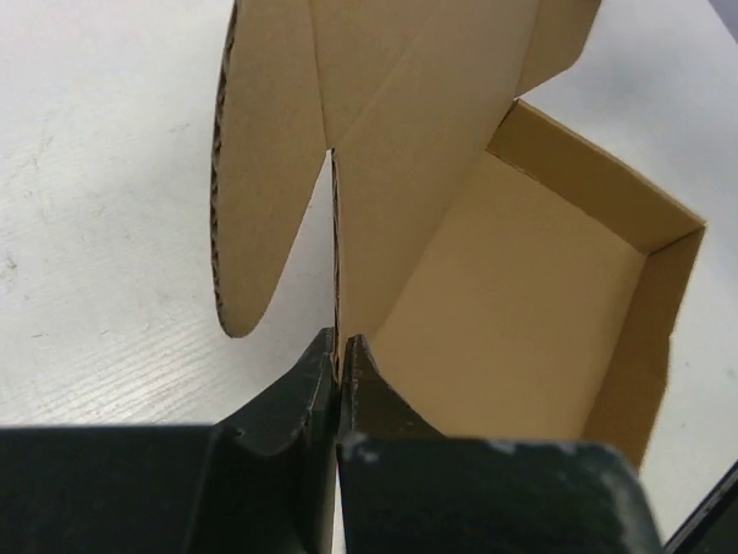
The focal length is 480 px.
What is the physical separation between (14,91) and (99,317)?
0.164 m

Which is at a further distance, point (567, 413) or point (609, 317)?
point (609, 317)

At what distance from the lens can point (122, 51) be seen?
0.345m

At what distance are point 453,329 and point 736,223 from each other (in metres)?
0.382

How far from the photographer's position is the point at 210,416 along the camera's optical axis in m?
0.299

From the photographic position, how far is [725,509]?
16.16 inches

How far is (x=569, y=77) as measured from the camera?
498 millimetres

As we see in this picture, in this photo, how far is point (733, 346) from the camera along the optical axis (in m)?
0.470

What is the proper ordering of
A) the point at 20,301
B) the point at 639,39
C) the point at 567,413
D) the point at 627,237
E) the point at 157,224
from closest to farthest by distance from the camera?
the point at 20,301
the point at 157,224
the point at 567,413
the point at 627,237
the point at 639,39

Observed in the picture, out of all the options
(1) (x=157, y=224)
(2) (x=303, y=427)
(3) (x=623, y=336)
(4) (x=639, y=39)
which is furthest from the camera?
(4) (x=639, y=39)

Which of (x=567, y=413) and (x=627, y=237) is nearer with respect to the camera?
(x=567, y=413)

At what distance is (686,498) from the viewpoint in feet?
1.321

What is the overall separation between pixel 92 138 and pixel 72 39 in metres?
0.078

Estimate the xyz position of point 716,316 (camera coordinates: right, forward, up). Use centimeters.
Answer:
(34.2, 47.4, -3.9)

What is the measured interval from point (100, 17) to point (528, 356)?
1.340ft

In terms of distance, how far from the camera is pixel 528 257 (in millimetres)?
404

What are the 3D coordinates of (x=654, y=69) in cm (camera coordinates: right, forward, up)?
(32.3, 54.9, 23.5)

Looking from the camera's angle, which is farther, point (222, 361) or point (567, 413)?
point (567, 413)

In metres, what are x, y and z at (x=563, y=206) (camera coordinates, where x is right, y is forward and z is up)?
(0.173, 0.430, 0.063)

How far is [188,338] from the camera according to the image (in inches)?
12.10

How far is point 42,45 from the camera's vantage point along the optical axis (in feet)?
1.073

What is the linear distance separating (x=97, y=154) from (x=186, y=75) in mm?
91

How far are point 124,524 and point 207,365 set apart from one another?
0.967 ft
